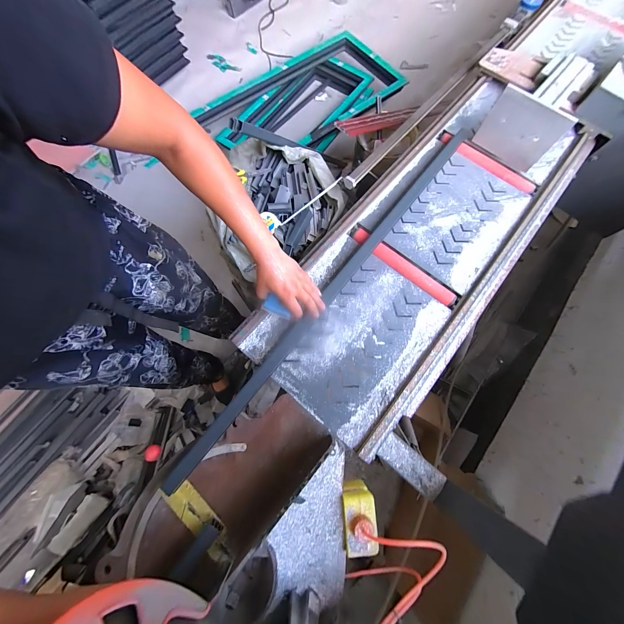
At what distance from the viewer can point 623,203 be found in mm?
886

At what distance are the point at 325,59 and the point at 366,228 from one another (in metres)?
1.78

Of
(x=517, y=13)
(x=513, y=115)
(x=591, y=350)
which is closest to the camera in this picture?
(x=513, y=115)

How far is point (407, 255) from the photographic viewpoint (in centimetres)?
69.4

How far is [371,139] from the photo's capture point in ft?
4.29

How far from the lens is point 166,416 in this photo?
1.22 meters

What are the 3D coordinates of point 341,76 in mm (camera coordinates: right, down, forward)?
(203, -1603, 1787)

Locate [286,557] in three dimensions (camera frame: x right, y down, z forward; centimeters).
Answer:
(-4.7, 44.1, 47.1)

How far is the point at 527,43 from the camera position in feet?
3.23

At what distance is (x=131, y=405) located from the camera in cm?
121.8

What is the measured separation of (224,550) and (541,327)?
4.595ft

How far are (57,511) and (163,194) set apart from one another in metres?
1.68

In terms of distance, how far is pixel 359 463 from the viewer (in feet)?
3.74

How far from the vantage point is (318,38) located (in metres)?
2.01

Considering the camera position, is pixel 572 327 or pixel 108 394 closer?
pixel 572 327

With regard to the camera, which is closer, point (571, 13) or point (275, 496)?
point (275, 496)

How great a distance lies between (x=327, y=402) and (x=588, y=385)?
0.87 meters

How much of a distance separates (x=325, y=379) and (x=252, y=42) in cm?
262.4

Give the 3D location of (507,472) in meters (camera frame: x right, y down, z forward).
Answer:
(0.615, 0.504, 0.825)

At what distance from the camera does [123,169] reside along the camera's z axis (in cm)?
162.8

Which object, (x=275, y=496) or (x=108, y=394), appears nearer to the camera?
(x=275, y=496)

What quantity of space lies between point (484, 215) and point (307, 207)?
0.50m

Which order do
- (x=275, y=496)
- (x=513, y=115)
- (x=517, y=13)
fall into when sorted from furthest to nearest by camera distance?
(x=517, y=13), (x=513, y=115), (x=275, y=496)
